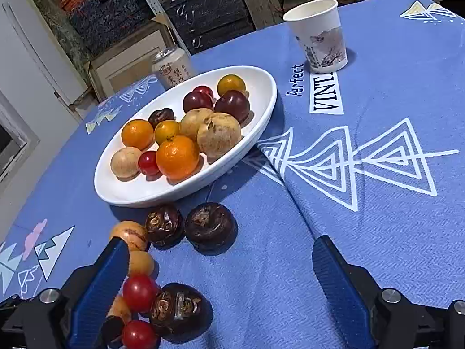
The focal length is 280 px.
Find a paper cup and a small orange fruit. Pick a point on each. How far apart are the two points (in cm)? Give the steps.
Paper cup: pixel (315, 27), depth ≈ 28.3 cm
Small orange fruit: pixel (179, 154), depth ≈ 27.4 cm
Gap across the image ≈ 21.6 cm
Depth gap = 28.3 - 27.4 = 0.9 cm
Total distance = √(gap across the image² + depth gap²) = √(21.6² + 0.9²) = 21.6 cm
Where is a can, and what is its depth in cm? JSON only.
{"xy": [171, 66], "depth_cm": 42.2}
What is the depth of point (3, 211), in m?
1.071
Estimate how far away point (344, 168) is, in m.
0.211
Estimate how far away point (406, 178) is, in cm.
17.3
